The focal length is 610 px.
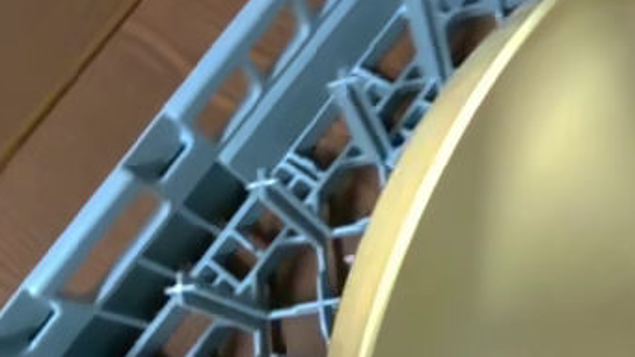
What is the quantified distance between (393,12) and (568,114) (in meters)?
0.244

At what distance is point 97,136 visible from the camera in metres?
0.406

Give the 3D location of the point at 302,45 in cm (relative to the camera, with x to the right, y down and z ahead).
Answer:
(-0.7, -6.6, 30.4)

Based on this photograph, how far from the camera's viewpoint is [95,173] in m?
0.394

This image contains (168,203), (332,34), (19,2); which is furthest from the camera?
(19,2)

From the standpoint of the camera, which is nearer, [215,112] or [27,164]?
[215,112]

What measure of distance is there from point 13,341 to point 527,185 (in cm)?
24.0

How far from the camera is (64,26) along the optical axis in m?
0.412

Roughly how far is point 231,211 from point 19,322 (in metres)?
0.119

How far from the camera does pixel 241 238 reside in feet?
1.049

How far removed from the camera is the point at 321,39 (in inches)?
12.13

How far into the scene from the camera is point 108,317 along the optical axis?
294 millimetres

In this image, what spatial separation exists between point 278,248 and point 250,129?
6.4 cm

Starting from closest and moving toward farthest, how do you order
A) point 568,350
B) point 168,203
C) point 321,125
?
point 568,350 < point 168,203 < point 321,125

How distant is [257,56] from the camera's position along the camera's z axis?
0.296 m

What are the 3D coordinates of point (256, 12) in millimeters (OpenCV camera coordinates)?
(-27, -74, 271)

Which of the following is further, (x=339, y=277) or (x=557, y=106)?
(x=339, y=277)

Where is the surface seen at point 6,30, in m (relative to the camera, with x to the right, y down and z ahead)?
(-0.196, -0.093, 0.385)

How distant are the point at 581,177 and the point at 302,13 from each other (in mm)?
201

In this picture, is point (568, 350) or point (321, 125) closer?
point (568, 350)

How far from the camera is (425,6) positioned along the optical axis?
0.263m

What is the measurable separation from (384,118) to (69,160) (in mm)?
216

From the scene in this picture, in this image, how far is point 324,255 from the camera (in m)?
0.306
